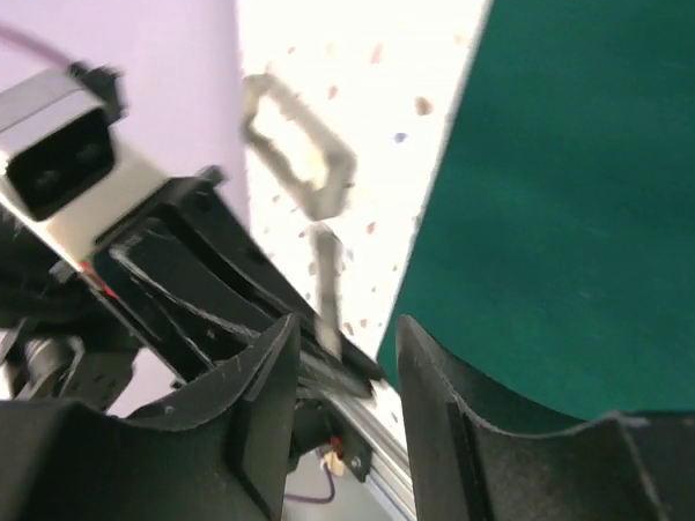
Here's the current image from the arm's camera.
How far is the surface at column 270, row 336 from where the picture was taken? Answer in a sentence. The depth is 12.1 cm.
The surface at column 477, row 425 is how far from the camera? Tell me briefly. Estimated at 6.2 cm.
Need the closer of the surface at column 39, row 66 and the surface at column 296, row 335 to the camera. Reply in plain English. The surface at column 296, row 335, by the look of it.
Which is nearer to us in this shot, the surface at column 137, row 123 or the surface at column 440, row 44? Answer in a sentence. The surface at column 440, row 44 is closer.
